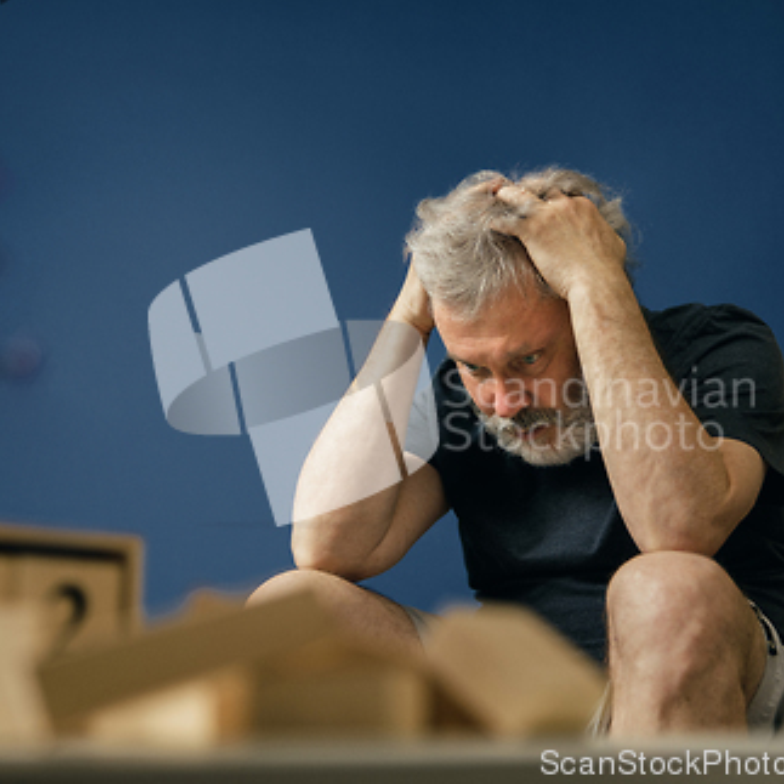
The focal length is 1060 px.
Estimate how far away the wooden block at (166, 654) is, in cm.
35.0
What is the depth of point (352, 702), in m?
0.353
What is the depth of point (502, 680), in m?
0.363
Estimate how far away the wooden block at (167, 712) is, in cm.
34.8
